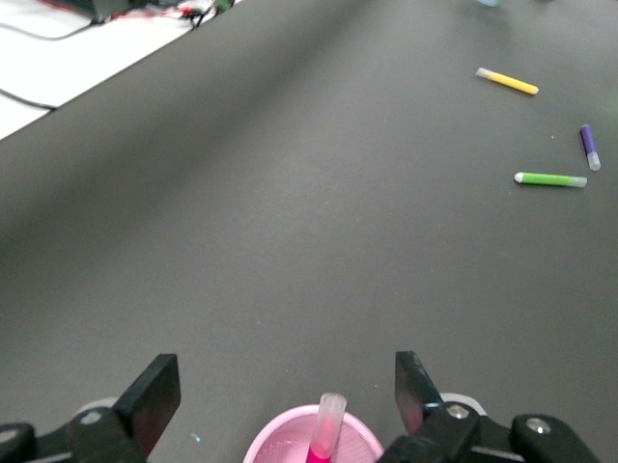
The gap from the gripper tips to the pink marker near x=331, y=410 is around 3.7 in.
